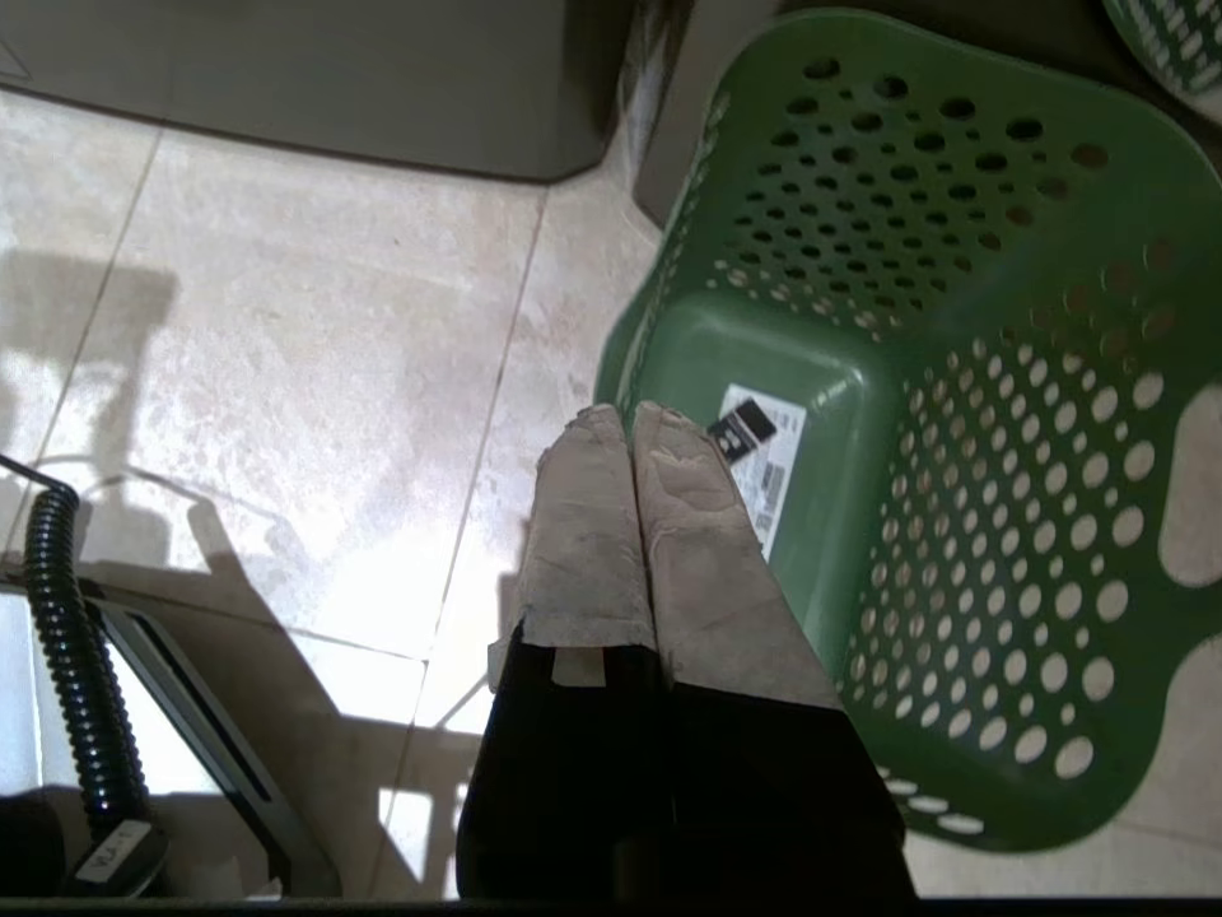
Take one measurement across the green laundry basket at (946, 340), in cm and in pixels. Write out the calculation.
Real size ≈ 35.1 cm
Edges: (740, 57), (1180, 660)
Apparent size = √((1180 - 740)² + (660 - 57)²) = 746 px
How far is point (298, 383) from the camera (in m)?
0.667
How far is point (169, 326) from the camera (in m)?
0.666
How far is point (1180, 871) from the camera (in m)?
0.649
